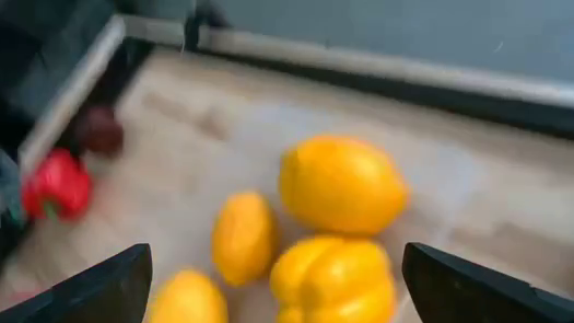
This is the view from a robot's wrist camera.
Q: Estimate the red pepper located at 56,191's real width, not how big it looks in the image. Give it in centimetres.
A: 7.4 centimetres
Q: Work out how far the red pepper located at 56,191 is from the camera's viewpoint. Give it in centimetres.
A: 44.0 centimetres
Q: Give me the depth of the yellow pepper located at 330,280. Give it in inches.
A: 8.1 inches
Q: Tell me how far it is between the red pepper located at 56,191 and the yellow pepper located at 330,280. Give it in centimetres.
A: 37.8 centimetres
